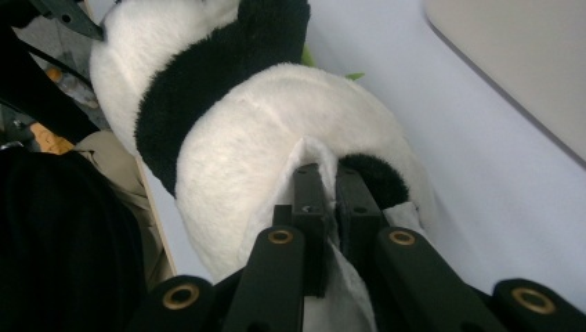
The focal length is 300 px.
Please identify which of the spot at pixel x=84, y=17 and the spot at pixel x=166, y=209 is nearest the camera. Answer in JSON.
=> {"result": "spot at pixel x=84, y=17"}
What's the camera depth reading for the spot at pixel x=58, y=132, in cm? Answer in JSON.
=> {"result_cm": 53.0}
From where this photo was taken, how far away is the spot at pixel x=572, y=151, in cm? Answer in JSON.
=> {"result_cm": 20.4}
